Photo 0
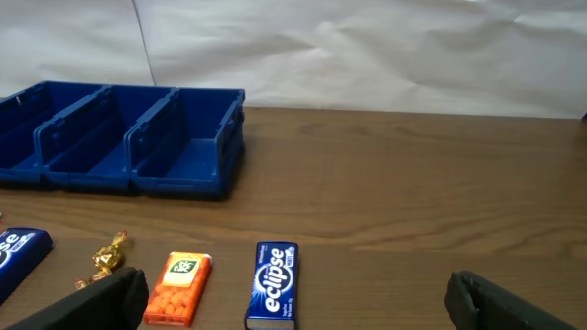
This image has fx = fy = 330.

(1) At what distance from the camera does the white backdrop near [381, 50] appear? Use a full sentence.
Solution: From the lens, the white backdrop near [381, 50] is about 54.1 cm away.
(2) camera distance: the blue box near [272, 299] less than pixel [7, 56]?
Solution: Yes.
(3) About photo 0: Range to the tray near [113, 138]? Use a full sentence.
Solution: The tray near [113, 138] is at a depth of 47.2 cm.
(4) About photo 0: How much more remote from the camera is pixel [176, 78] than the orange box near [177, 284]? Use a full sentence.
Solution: Behind the orange box near [177, 284], at a greater camera distance, sits pixel [176, 78], by 32.1 cm.
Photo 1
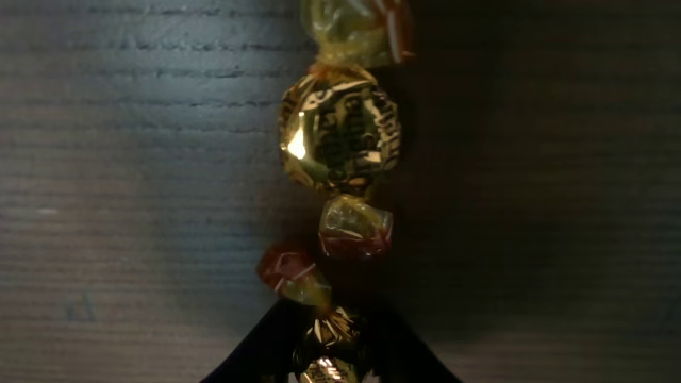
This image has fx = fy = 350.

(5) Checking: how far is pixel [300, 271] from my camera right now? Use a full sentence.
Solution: From where the picture was taken, pixel [300, 271] is about 7.5 cm away.
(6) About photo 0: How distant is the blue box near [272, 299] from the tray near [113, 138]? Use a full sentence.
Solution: The segment joining the tray near [113, 138] and the blue box near [272, 299] has a length of 36.0 cm.
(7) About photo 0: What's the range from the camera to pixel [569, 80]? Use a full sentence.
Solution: The estimated depth of pixel [569, 80] from the camera is 55.3 cm.
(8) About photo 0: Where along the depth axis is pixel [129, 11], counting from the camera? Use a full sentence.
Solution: The image puts pixel [129, 11] at a depth of 53.0 cm.
